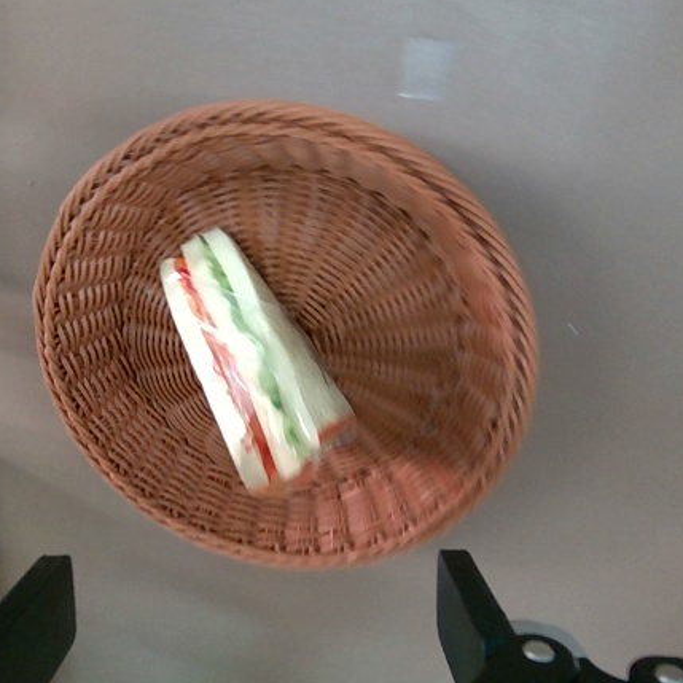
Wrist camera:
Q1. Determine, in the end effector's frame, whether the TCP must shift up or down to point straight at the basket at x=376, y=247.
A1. Move the gripper up.

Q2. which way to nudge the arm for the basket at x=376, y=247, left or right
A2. The answer is right.

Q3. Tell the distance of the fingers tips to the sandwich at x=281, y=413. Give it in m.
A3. My estimate: 0.142 m.

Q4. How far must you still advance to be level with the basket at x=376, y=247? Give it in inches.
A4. 8.5 in along the approach axis.

